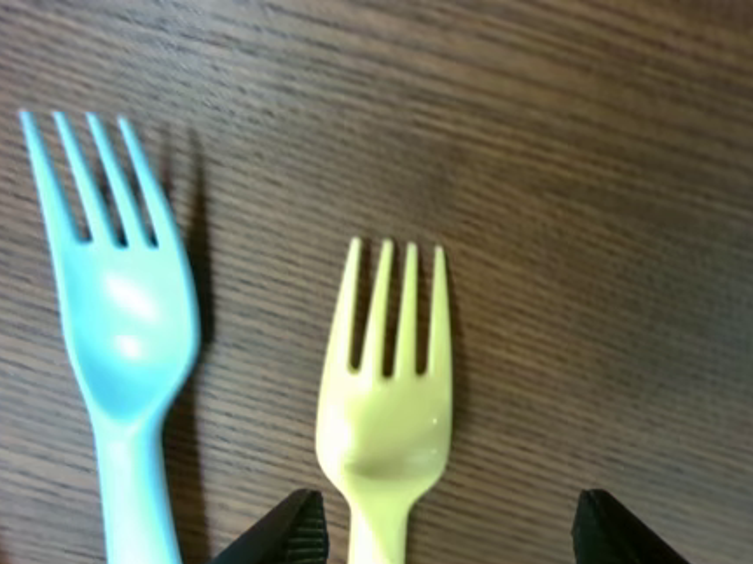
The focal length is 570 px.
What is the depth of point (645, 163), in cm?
10.5
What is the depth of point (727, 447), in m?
0.125
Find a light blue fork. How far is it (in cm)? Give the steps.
Location: (124, 282)
Opposite edges: (73, 369), (197, 346)
Apparent size = sqrt((197 - 73)**2 + (369 - 346)**2) = 126 px
Real size ~ 2.3 cm
Depth = focal length * real size / apparent size = 570 * 2.3 / 126 = 10.4 cm
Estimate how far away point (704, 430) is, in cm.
12.3
